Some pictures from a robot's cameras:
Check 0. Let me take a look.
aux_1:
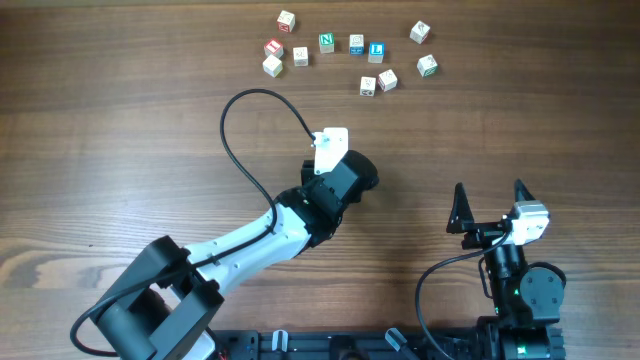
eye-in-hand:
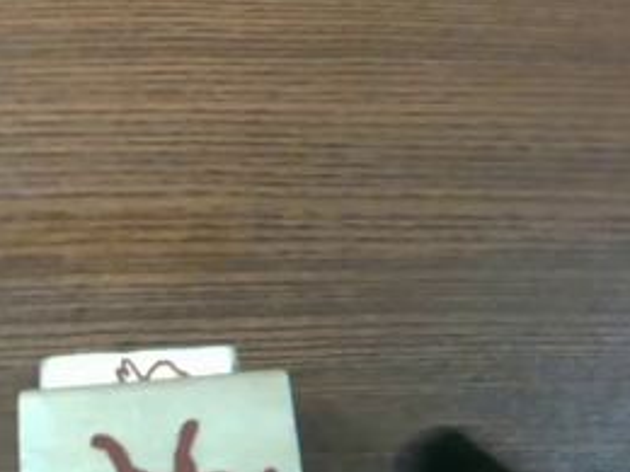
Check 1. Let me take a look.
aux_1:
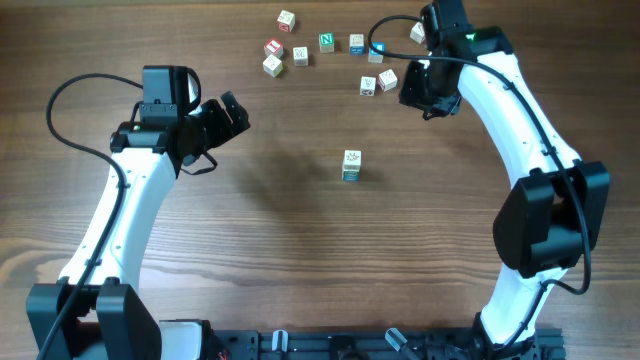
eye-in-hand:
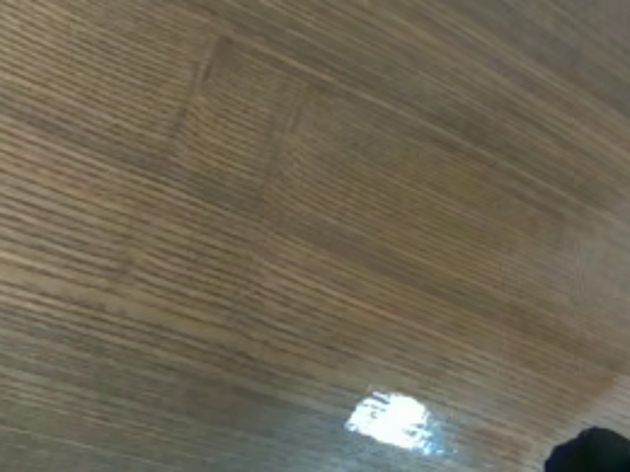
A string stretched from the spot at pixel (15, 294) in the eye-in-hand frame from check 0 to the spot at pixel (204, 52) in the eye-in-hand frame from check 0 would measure 3.1 inches.
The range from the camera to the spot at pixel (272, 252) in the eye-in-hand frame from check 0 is 7.5 inches.
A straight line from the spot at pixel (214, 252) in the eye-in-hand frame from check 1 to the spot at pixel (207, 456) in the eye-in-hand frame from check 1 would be 2.6 inches long.
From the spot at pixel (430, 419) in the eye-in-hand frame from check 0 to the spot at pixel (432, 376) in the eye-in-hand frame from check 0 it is 0.4 inches.
